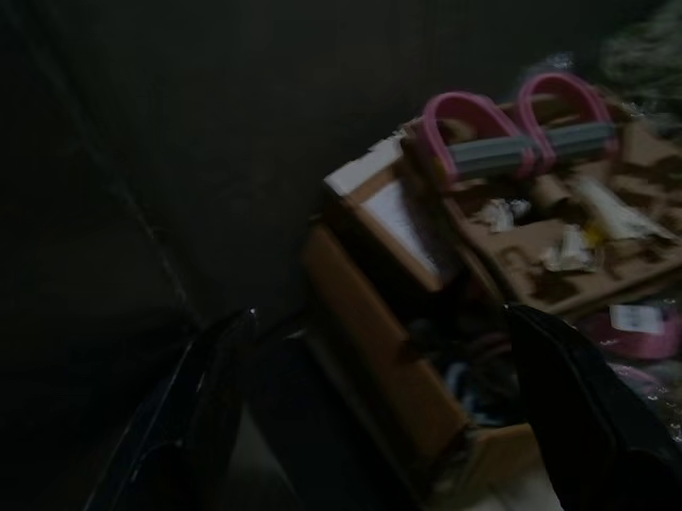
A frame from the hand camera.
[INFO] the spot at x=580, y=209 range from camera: 465 millimetres
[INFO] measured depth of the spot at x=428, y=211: 519 millimetres
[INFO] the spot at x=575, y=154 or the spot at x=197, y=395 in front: the spot at x=197, y=395
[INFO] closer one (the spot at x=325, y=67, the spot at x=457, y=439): the spot at x=457, y=439
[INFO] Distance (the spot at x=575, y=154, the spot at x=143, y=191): 481 millimetres
